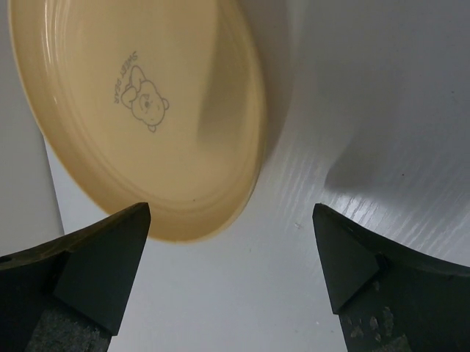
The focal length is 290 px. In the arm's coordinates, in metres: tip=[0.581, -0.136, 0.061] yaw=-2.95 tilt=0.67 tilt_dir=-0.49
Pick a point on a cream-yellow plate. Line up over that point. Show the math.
Cream-yellow plate: pixel (144, 89)
Spot straight below the gripper: (248, 195)
Offset right in the picture ≈ -0.087 m
Offset up in the picture ≈ 0.049 m
Picture right, in the arm's axes = (cos(yaw), sin(yaw)) = (cos(-2.95), sin(-2.95)) = (-0.982, -0.190)
Picture up, in the arm's axes = (-sin(yaw), cos(yaw)) = (0.190, -0.982)
Move = offset right * picture right + offset up * picture up = -0.087 * (-0.982, -0.190) + 0.049 * (0.190, -0.982) = (0.095, -0.032) m
Target = tip + move = (0.581, -0.136) + (0.095, -0.032) = (0.676, -0.168) m
Length of the move = sqrt(0.095^2 + (-0.032)^2) = 0.100 m
Lined up to begin with (within 0.02 m)? 0.100 >= 0.02, so no
